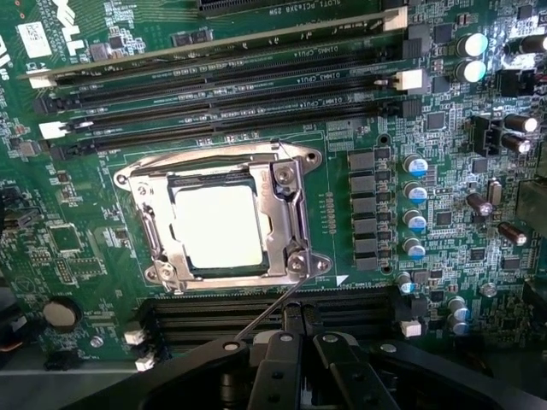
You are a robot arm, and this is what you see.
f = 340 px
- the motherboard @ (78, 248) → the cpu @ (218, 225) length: 3.5 inches
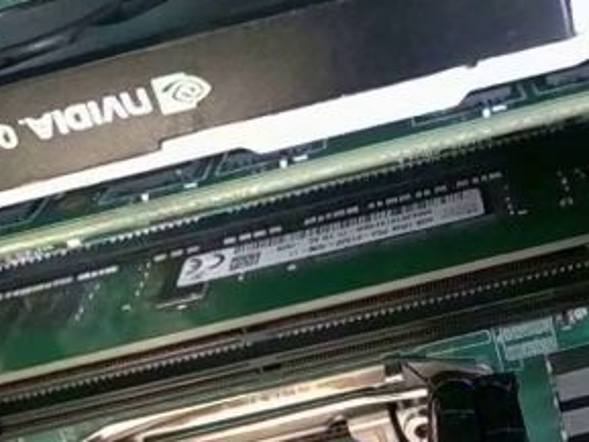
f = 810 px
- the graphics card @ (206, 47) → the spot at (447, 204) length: 3.0 inches
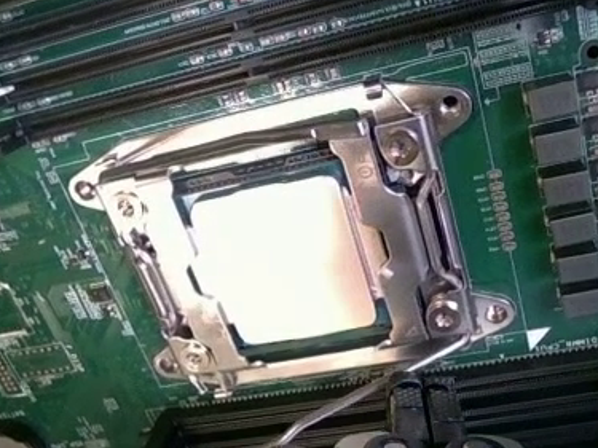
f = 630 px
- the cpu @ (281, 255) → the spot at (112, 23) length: 2.6 inches
